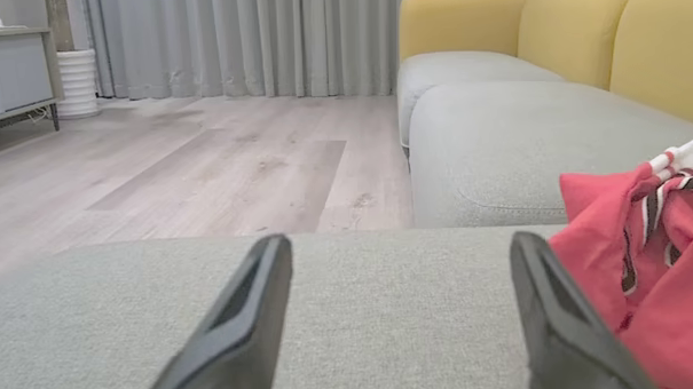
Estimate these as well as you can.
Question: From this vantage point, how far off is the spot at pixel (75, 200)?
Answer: Roughly 185.8 centimeters from the viewpoint.

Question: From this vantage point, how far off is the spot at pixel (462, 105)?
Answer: Roughly 124.5 centimeters from the viewpoint.

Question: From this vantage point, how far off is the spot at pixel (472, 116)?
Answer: Roughly 112.7 centimeters from the viewpoint.

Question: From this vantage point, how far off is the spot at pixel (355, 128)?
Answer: Roughly 281.3 centimeters from the viewpoint.

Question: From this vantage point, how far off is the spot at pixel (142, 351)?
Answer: Roughly 34.2 centimeters from the viewpoint.

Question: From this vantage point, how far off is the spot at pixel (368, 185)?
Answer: Roughly 188.1 centimeters from the viewpoint.

